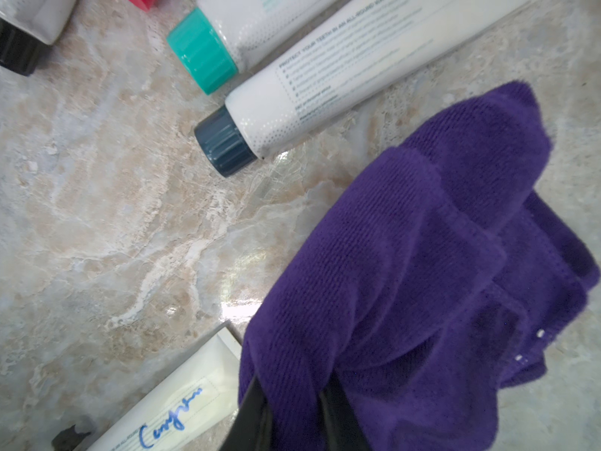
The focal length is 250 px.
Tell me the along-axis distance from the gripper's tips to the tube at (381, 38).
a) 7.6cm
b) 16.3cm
a
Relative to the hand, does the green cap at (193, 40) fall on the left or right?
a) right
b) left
b
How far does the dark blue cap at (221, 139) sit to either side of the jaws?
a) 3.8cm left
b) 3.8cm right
a
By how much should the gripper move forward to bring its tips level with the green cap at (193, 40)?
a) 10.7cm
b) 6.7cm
b
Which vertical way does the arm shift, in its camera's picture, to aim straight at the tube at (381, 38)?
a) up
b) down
a
